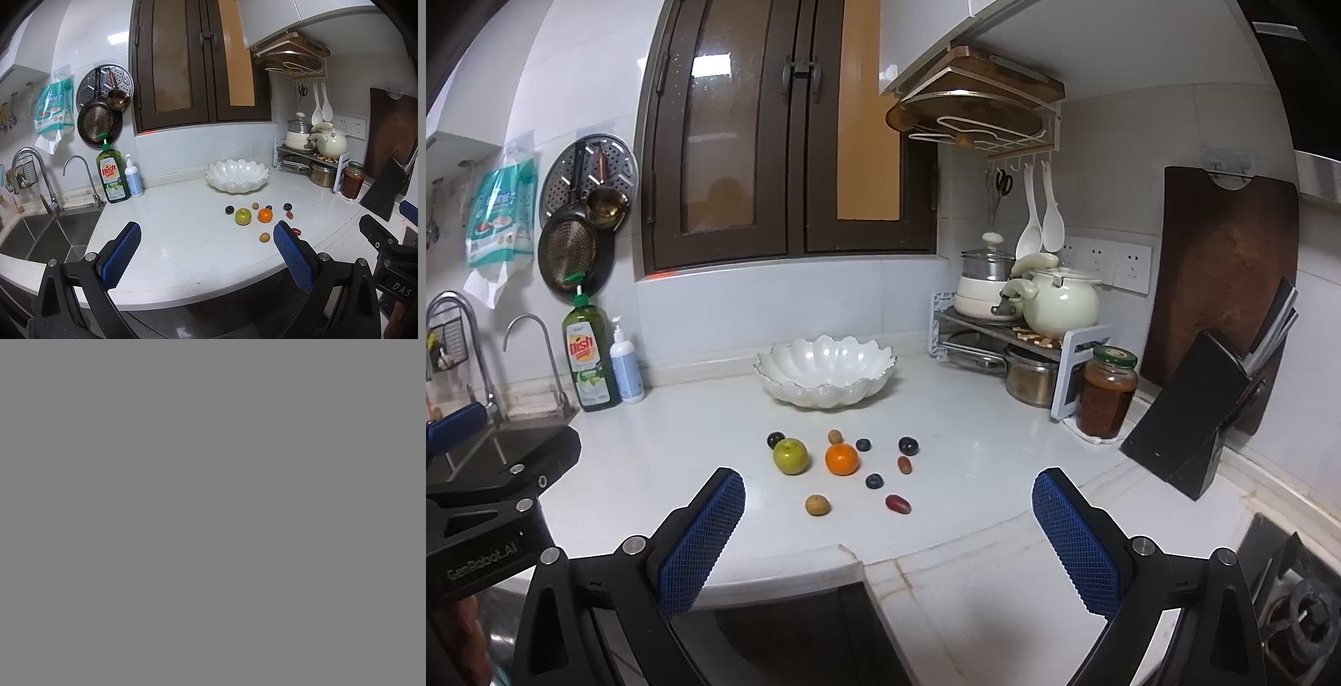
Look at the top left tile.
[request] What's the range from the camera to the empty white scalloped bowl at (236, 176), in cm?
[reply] 77.8 cm
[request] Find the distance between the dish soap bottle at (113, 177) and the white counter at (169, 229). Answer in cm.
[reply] 33.9 cm
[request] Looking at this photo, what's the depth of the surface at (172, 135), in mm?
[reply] 711 mm
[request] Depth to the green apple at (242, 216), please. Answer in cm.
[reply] 43.9 cm
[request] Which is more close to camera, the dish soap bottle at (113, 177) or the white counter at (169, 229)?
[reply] The white counter
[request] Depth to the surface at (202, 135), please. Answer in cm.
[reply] 75.2 cm
